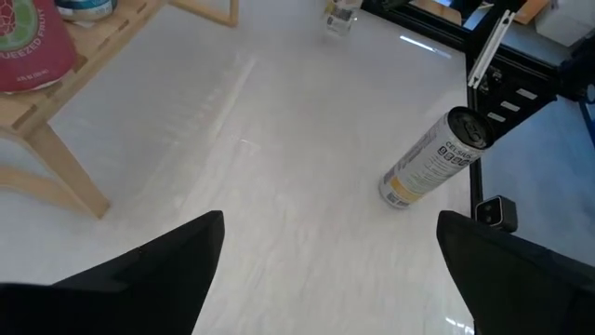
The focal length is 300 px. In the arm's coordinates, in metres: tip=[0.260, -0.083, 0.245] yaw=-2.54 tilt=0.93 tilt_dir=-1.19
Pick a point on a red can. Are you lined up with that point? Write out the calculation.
Red can: at (38, 54)
Spot straight below the gripper: (243, 309)
Error right in the image ~ -0.156 m
Error up in the image ~ 0.109 m
Image right, in the arm's axes = (cos(yaw), sin(yaw)) = (cos(-2.54), sin(-2.54)) = (-0.824, -0.566)
Image up, in the arm's axes = (-sin(yaw), cos(yaw)) = (0.566, -0.824)
Move = error right * image right + error up * image up = -0.156 * (-0.824, -0.566) + 0.109 * (0.566, -0.824) = (0.190, -0.002) m
Target = tip + move = (0.260, -0.083) + (0.190, -0.002) = (0.450, -0.085) m
Distance to move = sqrt(0.190**2 + (-0.002)**2) = 0.190 m
Lined up (within 0.02 m)? 0.190 >= 0.02, so no
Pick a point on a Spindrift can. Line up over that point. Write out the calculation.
Spindrift can: at (457, 139)
Spot straight below the gripper: (243, 309)
Error right in the image ~ 0.180 m
Error up in the image ~ 0.142 m
Image right, in the arm's axes = (cos(yaw), sin(yaw)) = (cos(-2.54), sin(-2.54)) = (-0.824, -0.566)
Image up, in the arm's axes = (-sin(yaw), cos(yaw)) = (0.566, -0.824)
Move = error right * image right + error up * image up = 0.180 * (-0.824, -0.566) + 0.142 * (0.566, -0.824) = (-0.068, -0.219) m
Target = tip + move = (0.260, -0.083) + (-0.068, -0.219) = (0.192, -0.302) m
Distance to move = sqrt((-0.068)**2 + (-0.219)**2) = 0.229 m
Lined up to begin with (within 0.02 m)? 0.229 >= 0.02, so no
